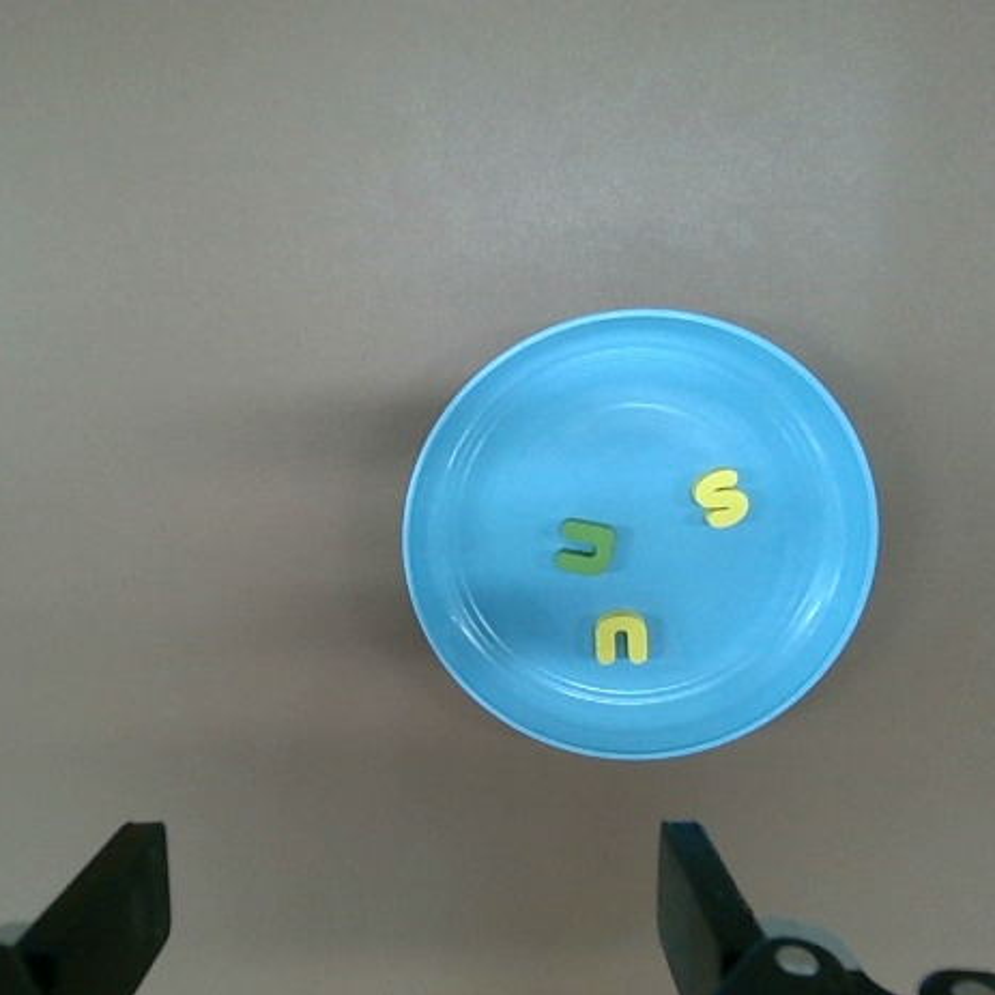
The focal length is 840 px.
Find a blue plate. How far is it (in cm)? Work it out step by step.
Pixel: (641, 506)
Edges: (405, 534), (877, 534)
Size in the image = 877 − 405 = 472 px
True size ≈ 19.7 cm
Depth = focal length × true size ÷ size in the image = 840 × 19.7 ÷ 472 = 35.1 cm
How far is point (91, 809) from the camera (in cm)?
44.1
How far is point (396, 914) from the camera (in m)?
0.439
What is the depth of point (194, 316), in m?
0.370
